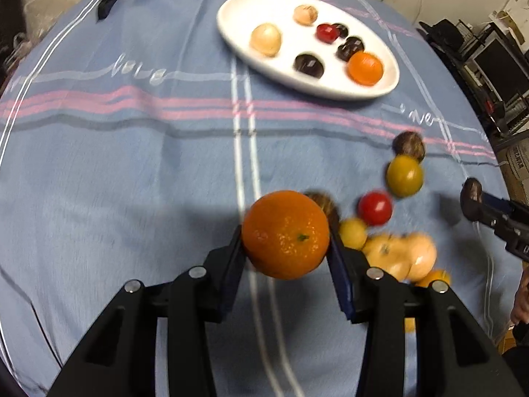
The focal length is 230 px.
For a two-finger grasp, how wide is the round orange tangerine at (285, 234)? (in millimetres)
I'd say 41 millimetres.

How far is the round orange tangerine at (285, 234) from me, looking through this camera? (in millimetres)
Maybe 94 millimetres.

